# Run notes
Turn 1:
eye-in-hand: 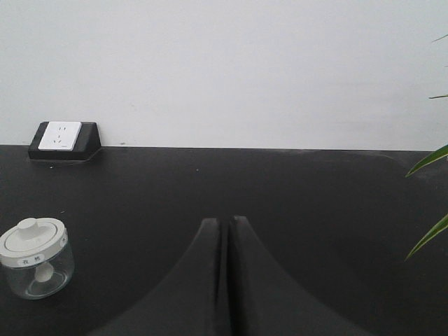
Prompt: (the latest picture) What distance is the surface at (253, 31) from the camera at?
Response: 768 millimetres

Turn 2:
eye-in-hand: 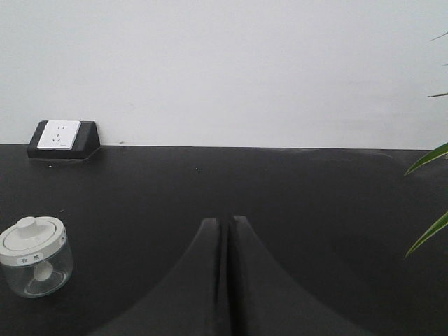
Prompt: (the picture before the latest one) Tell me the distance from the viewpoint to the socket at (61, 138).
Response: 863 millimetres

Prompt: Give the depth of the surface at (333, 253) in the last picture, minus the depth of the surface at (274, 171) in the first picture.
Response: -251 millimetres

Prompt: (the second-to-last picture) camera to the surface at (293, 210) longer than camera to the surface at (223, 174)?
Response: No

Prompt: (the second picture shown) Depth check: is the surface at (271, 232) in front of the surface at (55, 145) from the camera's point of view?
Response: Yes

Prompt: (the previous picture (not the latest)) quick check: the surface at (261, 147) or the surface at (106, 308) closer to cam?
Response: The surface at (106, 308)

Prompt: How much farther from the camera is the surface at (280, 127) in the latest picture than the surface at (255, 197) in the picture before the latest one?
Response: 194 millimetres

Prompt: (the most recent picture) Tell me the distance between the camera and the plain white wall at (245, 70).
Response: 809 millimetres

